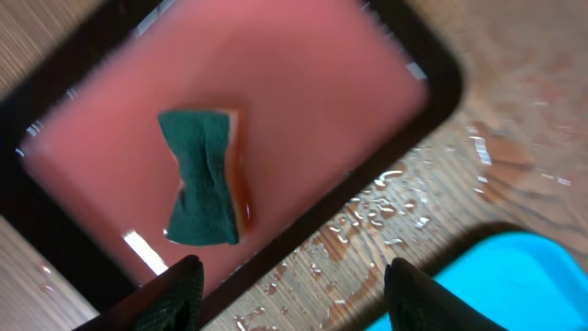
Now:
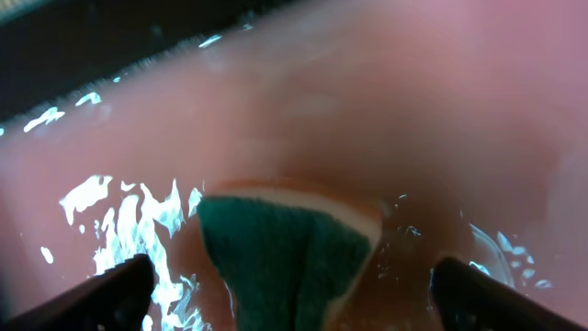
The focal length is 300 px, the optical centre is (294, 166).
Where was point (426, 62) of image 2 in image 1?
[220, 25]
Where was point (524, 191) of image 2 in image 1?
[283, 67]
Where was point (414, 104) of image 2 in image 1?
[222, 46]
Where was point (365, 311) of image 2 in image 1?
[238, 147]
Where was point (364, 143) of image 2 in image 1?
[208, 71]
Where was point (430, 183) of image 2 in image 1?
[243, 78]
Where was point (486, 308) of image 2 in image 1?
on the gripper
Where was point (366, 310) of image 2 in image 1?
[239, 147]
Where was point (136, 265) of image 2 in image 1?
on the gripper
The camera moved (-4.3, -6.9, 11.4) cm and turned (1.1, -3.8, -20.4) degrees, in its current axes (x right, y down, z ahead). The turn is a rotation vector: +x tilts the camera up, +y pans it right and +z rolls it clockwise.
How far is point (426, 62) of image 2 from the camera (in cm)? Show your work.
Same point in image 1: (220, 25)
Lens distortion: small
With the camera's turn undone = (220, 25) rotated by (-1.1, 3.8, 20.4) degrees = (292, 20)
Disparity in x = 292 - 426 = -134 px
Pixels from centre = 292 - 294 = -2 px
Depth = (focal length * move right - pixels from centre * move ahead) / disparity = (300 * (-4.3) - (-2) * 11.4) / (-134) = (-1290 - (-22.8)) / (-134) = -1267.2 / (-134) = 9.5 cm
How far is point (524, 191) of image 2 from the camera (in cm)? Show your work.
Same point in image 1: (283, 67)
Lens distortion: small
With the camera's turn undone = (283, 67) rotated by (-1.1, 3.8, 20.4) degrees = (337, 79)
Disparity in x = 337 - 524 = -187 px
Pixels from centre = 337 - 294 = 43 px
Depth = (focal length * move right - pixels from centre * move ahead) / disparity = (300 * (-4.3) - 43 * 11.4) / (-187) = (-1290 - 490.2) / (-187) = -1780.2 / (-187) = 9.5 cm
